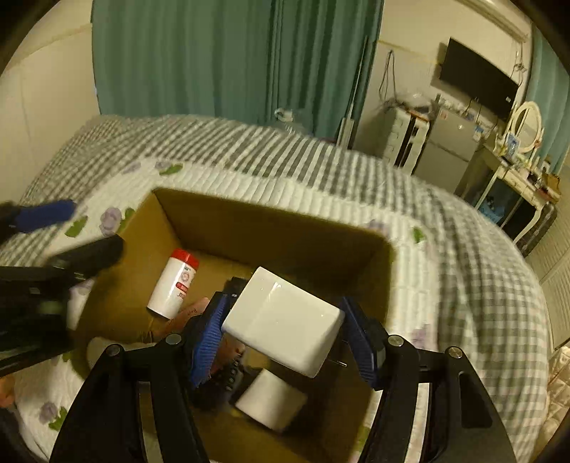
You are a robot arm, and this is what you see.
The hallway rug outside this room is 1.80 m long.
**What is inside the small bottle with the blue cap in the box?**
Its cap is red, not blue; its contents aren't visible.

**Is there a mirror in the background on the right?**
Yes, there is an oval mirror on the right.

**Kindly provide the distance between the surface at column 363, row 223 and the open cardboard box at column 271, row 221.**
167 millimetres

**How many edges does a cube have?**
A cube has 12 edges.

**The white block at column 283, row 321 or the open cardboard box at column 271, row 221: which one is farther away from the camera?**
the open cardboard box

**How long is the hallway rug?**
1.80 m

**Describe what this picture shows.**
A black and blue gripper holds a white object with rounded corners above an open brown box of assorted items on a bed, with curtains, a wall-mounted screen and a small table in the background.

